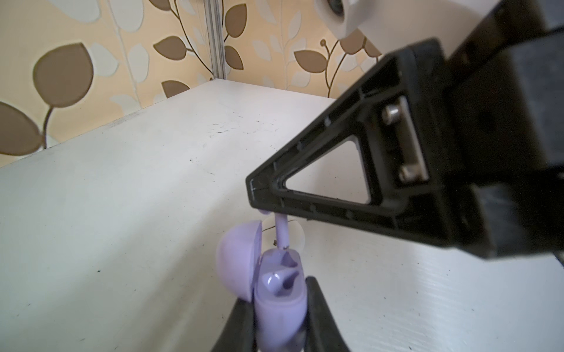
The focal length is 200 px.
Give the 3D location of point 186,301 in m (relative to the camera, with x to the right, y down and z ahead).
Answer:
(-0.081, 0.100, 0.167)

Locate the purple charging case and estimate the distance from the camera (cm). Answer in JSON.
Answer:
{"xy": [280, 304], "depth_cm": 6.8}

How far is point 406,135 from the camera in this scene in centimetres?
6.9

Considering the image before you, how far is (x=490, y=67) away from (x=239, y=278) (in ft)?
0.314

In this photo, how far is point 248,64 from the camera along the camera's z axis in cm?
69.4

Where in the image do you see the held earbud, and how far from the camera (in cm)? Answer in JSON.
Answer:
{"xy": [281, 232], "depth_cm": 10.0}

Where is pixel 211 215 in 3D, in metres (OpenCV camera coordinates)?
(-0.085, 0.045, 0.237)

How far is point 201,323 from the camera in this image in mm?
156

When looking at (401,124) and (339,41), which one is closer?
(401,124)

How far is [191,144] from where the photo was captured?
1.154ft

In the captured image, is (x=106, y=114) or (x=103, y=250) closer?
(x=103, y=250)

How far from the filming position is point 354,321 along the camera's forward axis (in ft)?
0.535

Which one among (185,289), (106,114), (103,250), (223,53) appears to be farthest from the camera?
(223,53)

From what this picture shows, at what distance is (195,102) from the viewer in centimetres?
50.3

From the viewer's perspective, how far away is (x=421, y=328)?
0.163 metres

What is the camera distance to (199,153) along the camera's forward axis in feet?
1.089

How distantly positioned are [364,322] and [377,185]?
129 mm

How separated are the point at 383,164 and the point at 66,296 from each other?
0.256 meters

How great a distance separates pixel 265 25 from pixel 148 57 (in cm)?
35.0
